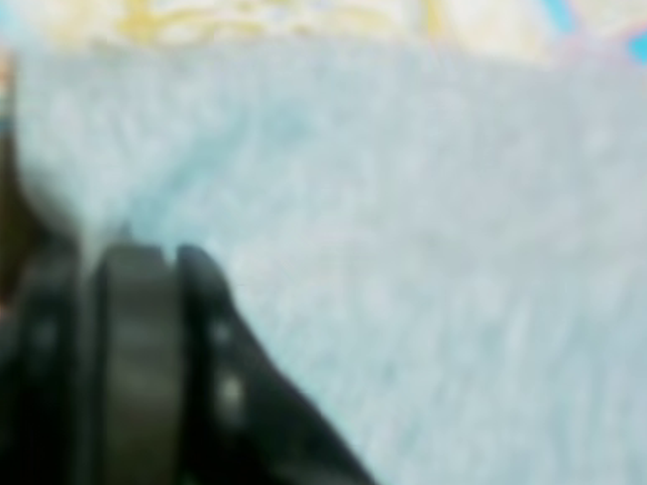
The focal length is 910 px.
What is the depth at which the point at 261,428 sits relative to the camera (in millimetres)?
86

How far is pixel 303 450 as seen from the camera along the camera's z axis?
8.4 cm

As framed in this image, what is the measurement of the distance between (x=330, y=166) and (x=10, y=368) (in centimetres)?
8.4

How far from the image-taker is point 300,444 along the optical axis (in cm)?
8.5

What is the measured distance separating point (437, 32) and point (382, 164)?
34 millimetres

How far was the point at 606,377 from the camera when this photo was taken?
0.172 meters

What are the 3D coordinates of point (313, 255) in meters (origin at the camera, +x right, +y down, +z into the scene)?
(-0.002, 0.002, 0.160)

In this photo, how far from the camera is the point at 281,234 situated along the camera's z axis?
0.519 feet

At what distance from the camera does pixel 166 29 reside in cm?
17.2

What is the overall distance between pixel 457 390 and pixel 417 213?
0.032 metres

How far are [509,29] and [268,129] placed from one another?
2.24 inches

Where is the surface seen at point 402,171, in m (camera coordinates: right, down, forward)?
(0.012, -0.012, 0.167)

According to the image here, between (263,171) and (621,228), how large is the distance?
2.55 inches

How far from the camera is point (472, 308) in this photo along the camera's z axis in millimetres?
167

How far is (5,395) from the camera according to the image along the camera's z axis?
8.8 cm

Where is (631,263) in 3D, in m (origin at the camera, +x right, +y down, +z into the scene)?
(0.052, 0.005, 0.176)

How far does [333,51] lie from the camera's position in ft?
0.561
